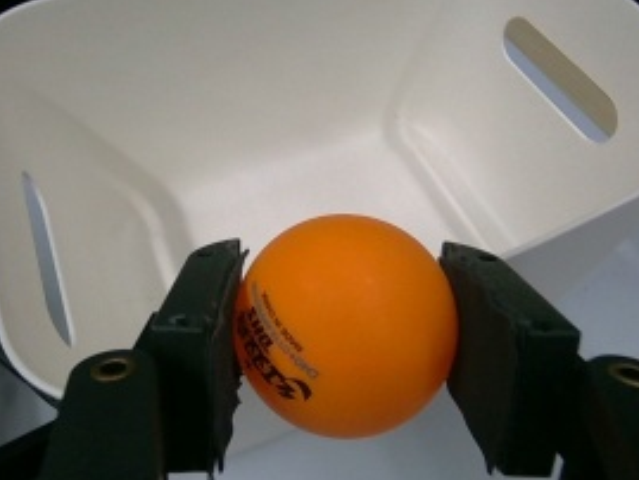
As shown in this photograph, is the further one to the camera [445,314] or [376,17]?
[376,17]

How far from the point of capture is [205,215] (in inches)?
13.05

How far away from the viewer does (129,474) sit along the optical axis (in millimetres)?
50

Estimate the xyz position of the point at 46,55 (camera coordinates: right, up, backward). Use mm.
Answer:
(-122, 82, -222)

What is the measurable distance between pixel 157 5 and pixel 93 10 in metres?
0.029

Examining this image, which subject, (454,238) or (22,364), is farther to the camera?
(454,238)

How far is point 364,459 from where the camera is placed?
0.262 metres

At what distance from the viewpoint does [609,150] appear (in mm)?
250

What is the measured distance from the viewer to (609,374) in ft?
0.227

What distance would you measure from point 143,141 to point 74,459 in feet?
0.870

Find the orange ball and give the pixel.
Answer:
(340,321)

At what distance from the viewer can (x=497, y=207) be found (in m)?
0.327

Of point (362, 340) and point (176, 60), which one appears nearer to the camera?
point (362, 340)

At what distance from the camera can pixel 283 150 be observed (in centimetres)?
34.8

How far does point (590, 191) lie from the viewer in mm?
266

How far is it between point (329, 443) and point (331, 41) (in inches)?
8.72

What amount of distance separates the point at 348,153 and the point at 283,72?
0.266 ft

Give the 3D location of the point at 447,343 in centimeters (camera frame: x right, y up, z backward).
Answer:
(2.1, -1.7, -8.6)
